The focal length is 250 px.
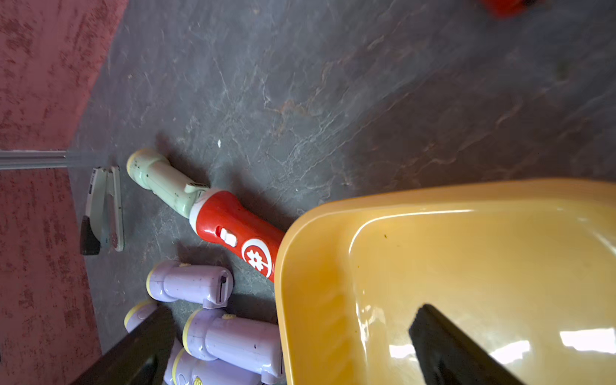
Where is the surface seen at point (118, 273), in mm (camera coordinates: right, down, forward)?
(-388, 153, 491)

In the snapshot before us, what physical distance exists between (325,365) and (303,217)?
102 mm

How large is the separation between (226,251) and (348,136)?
0.18 meters

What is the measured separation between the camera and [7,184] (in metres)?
0.60

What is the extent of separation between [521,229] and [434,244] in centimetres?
4.0

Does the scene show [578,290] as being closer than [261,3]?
Yes

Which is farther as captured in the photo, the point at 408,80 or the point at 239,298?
the point at 239,298

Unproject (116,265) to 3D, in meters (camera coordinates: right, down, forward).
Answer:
(-0.390, 0.137, 0.490)

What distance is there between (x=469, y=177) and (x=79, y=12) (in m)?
0.58

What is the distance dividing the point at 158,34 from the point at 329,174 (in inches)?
12.11

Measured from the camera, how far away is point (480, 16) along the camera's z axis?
0.13 metres

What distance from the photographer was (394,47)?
0.16 meters

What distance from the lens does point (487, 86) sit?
136 mm

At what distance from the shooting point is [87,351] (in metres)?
0.64

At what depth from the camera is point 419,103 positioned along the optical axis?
15.4 centimetres

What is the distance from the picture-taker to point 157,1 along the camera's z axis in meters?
0.30

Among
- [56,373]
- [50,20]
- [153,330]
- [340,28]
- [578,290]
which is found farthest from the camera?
[56,373]

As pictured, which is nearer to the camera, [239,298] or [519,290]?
[519,290]

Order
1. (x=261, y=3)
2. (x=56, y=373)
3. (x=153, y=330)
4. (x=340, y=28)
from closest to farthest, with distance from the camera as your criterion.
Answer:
(x=153, y=330) → (x=340, y=28) → (x=261, y=3) → (x=56, y=373)

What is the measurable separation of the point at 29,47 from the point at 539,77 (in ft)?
2.19

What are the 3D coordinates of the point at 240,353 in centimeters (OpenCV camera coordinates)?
(-6.0, 13.2, 22.3)

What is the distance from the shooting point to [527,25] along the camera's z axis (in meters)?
0.12

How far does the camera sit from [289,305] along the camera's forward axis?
0.16 m
